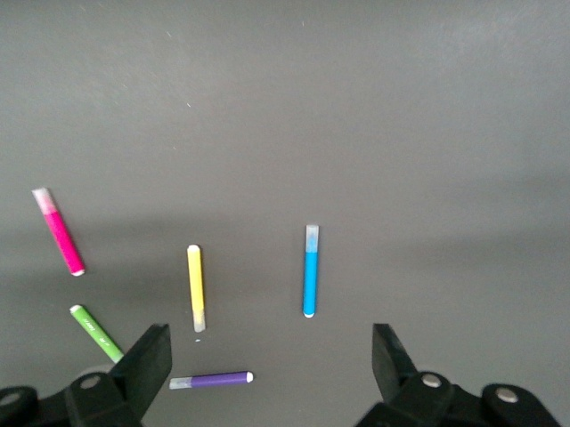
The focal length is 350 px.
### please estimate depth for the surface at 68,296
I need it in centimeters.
51.7 cm.

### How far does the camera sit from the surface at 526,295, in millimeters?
456 mm.

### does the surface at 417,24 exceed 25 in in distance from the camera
No.

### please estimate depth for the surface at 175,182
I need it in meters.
0.454 m.

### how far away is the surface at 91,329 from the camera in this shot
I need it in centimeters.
51.7 cm.

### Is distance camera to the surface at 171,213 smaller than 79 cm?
Yes.

